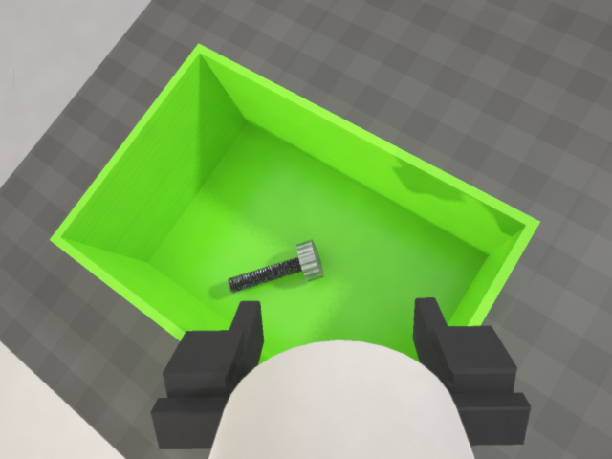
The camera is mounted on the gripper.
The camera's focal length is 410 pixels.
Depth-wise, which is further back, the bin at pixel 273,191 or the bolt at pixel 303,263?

The bin, by depth.

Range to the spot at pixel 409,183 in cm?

20.8 centimeters.

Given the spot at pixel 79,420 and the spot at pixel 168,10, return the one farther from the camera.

Farther: the spot at pixel 79,420

